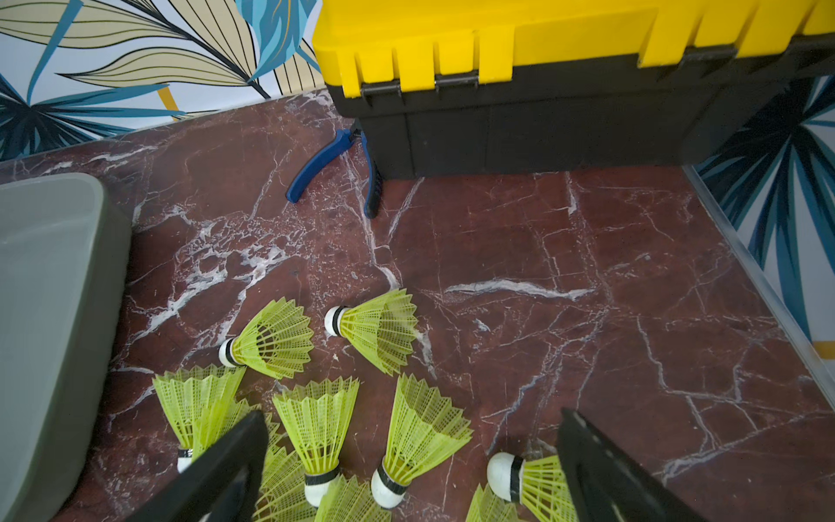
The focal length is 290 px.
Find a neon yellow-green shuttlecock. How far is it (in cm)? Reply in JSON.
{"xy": [349, 504], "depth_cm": 21.4}
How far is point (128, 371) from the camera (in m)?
0.295
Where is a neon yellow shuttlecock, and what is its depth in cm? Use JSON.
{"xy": [271, 346], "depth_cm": 26.0}
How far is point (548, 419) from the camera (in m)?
0.227
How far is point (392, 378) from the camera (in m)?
0.257
